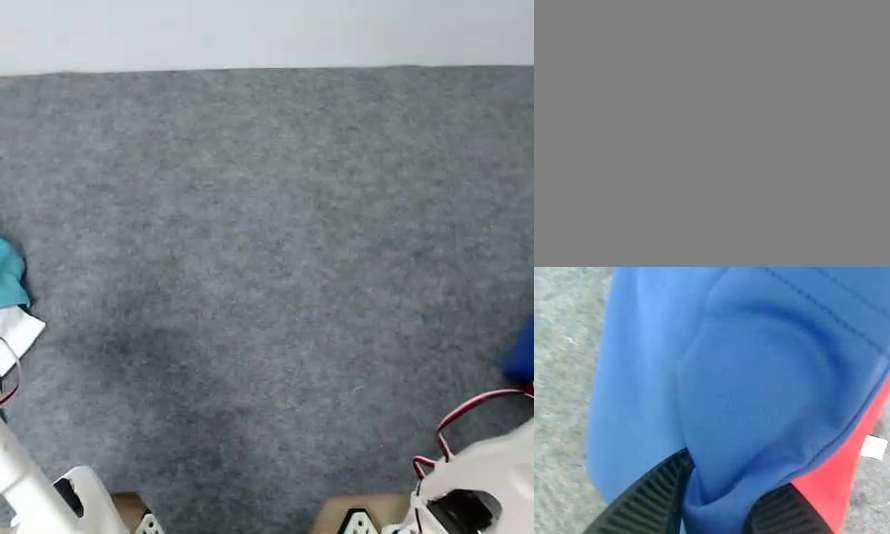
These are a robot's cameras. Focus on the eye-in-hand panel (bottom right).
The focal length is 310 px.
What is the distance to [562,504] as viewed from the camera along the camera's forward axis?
0.730 feet

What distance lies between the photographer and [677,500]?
4.04 inches

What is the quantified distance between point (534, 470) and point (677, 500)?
156mm

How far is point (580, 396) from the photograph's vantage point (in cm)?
20.7

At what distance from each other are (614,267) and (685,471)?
5.32 inches

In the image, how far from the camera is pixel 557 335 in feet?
0.648

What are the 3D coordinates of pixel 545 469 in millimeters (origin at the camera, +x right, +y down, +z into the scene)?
(-110, 46, 217)

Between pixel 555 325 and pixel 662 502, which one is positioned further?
pixel 555 325

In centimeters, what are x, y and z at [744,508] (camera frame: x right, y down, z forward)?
(1.0, 3.3, 9.6)

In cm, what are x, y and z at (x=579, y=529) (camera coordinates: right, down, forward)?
(-9.2, 9.0, 22.7)

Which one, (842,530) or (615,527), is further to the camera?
(842,530)

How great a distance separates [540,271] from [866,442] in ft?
0.766

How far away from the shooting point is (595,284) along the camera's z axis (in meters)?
0.191

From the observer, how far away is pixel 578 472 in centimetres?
21.8

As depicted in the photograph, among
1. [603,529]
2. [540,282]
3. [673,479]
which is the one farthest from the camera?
[540,282]

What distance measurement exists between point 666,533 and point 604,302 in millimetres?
151

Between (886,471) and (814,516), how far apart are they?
0.167m

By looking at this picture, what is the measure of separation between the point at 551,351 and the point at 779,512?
0.171 meters

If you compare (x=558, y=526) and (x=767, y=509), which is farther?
(x=558, y=526)

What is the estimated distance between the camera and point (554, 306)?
194 millimetres

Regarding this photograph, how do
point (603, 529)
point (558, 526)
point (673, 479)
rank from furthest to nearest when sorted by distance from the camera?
point (558, 526)
point (673, 479)
point (603, 529)

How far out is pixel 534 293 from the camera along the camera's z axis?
0.192 metres

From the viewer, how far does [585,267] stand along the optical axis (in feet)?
0.621
